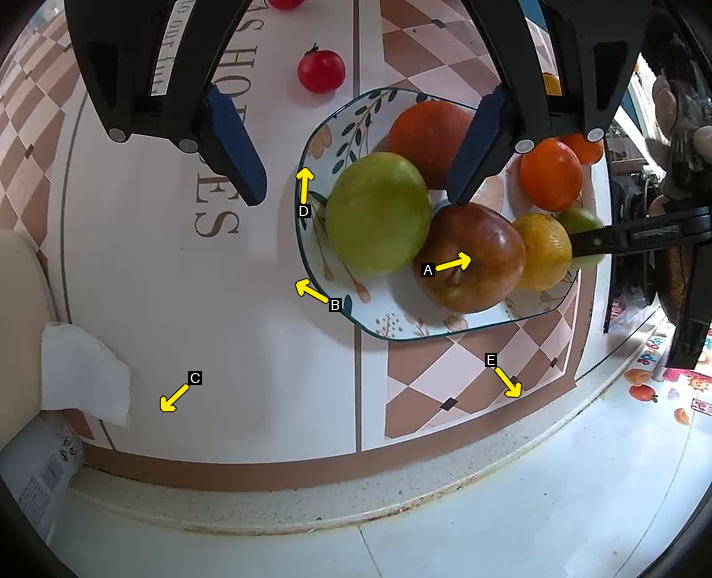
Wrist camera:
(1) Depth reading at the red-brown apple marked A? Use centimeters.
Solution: 13.2 cm.
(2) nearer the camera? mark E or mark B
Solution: Mark B.
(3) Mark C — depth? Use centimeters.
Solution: 14.7 cm.
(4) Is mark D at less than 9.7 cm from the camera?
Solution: No.
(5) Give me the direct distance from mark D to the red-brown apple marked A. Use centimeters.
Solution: 9.6 cm.
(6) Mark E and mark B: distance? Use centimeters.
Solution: 26.1 cm.
